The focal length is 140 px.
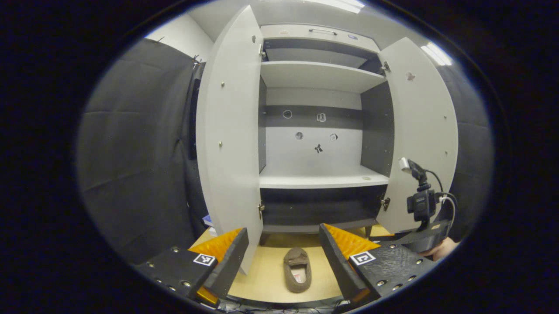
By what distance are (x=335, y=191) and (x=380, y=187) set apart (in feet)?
0.798

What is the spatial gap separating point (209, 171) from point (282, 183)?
0.265 metres

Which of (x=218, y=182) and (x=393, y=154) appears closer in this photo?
(x=218, y=182)

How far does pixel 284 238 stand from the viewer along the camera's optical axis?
18.81 inches

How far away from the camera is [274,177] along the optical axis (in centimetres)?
45.2

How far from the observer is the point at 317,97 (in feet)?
1.891

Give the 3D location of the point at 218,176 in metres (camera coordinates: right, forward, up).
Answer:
(-0.084, 0.178, -0.029)

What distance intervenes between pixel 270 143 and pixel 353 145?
0.393m

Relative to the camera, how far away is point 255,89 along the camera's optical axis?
0.345 meters

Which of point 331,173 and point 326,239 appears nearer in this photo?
point 326,239

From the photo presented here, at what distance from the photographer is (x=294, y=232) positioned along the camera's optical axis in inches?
15.98

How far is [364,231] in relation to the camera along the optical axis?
18.42 inches

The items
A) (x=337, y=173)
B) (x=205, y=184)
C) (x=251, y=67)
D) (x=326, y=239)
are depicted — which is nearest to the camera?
(x=326, y=239)

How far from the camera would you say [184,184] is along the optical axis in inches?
25.96

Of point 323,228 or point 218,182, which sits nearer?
point 323,228

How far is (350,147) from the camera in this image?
60.6cm

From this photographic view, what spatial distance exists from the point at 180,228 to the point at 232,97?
99.4cm

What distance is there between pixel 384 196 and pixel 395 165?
135 millimetres

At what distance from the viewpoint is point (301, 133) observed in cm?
60.3

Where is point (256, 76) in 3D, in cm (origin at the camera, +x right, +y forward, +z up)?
(-6.8, 34.6, 27.9)

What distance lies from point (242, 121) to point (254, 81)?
0.572ft

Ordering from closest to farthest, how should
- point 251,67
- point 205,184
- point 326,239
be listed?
point 326,239, point 205,184, point 251,67

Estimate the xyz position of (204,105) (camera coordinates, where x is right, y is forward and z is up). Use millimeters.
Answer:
(-89, 136, 71)
